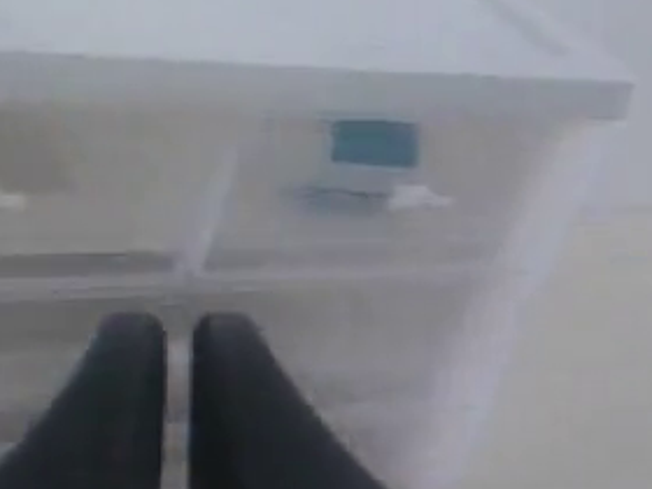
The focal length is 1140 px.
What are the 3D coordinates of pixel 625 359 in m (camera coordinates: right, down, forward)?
(0.179, 0.068, 0.733)

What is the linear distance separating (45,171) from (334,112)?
10.3 cm

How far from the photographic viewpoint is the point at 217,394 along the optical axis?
95mm

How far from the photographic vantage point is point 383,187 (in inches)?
18.01

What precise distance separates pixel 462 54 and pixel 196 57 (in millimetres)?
120

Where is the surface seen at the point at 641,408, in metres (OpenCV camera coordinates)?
(0.177, 0.091, 0.695)

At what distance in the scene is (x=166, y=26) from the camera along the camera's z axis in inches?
14.94

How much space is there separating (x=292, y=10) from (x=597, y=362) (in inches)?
14.73

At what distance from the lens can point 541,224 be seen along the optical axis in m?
0.521

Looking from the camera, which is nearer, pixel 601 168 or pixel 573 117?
pixel 573 117

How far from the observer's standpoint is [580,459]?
25.23 inches

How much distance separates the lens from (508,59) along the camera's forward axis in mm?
449

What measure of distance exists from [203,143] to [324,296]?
103 millimetres

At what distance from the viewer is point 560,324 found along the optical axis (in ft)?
2.449

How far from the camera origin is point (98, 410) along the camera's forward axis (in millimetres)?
90

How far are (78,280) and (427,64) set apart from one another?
0.491ft

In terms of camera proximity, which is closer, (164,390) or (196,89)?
(164,390)

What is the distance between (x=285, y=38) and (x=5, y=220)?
0.383ft

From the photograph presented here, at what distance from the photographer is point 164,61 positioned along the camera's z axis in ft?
1.171

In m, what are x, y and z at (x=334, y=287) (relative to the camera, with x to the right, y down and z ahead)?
(0.003, 0.017, 0.473)

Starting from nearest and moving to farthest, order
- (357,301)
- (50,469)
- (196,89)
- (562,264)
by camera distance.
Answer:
(50,469), (196,89), (357,301), (562,264)

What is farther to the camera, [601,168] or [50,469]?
[601,168]

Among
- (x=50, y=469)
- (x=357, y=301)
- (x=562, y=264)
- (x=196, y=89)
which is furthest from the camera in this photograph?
(x=562, y=264)
